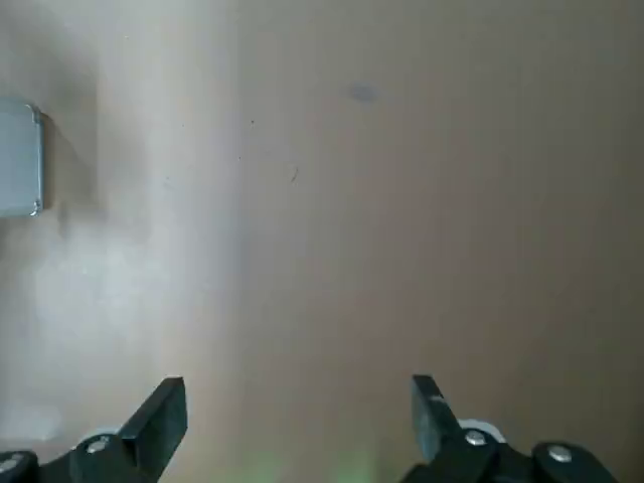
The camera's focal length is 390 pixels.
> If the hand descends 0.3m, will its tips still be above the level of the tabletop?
yes
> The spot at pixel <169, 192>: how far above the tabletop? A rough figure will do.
Its height is 0.00m.
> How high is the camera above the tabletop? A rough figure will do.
The camera is at 0.58m.
